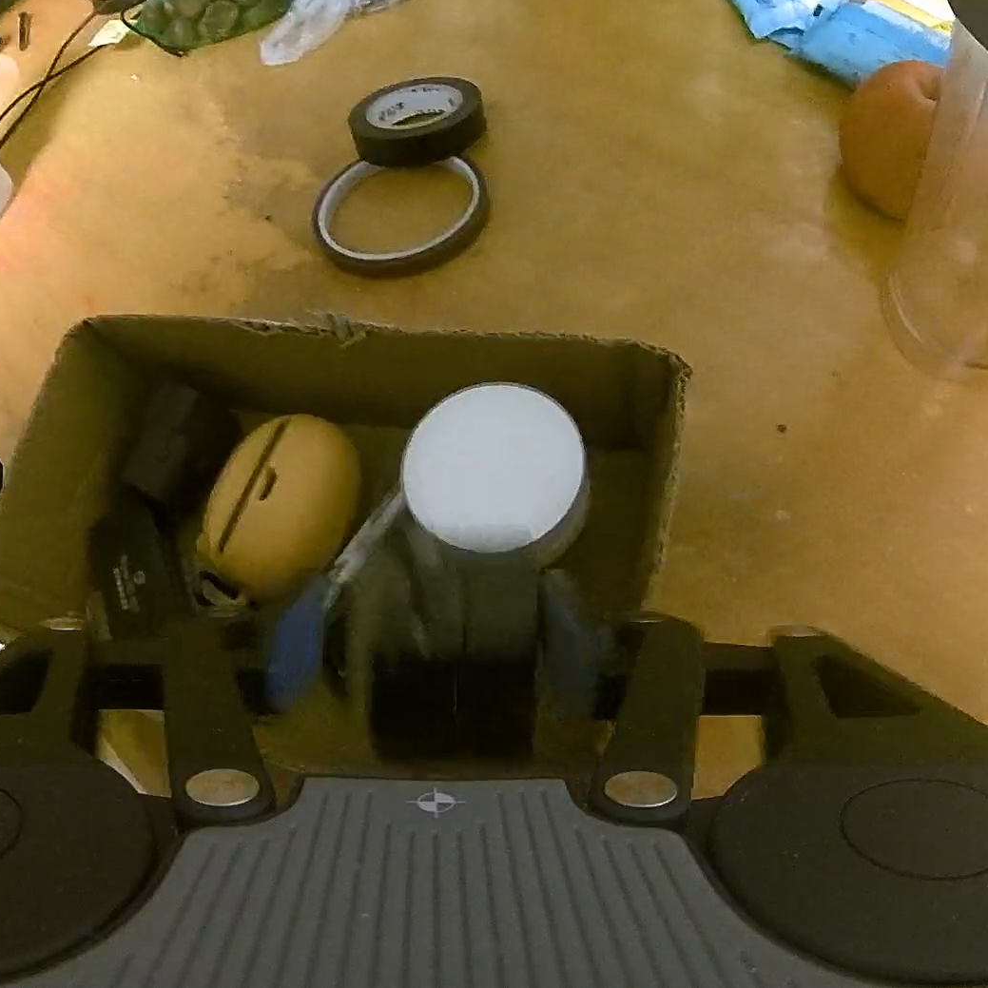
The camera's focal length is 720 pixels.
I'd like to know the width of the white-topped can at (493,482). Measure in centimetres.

Approx. 5.3 centimetres

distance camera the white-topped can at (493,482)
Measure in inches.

Approx. 7.9 inches

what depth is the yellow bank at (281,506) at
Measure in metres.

Approx. 0.239 metres

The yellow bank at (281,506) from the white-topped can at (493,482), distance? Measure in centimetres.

Approx. 8.0 centimetres

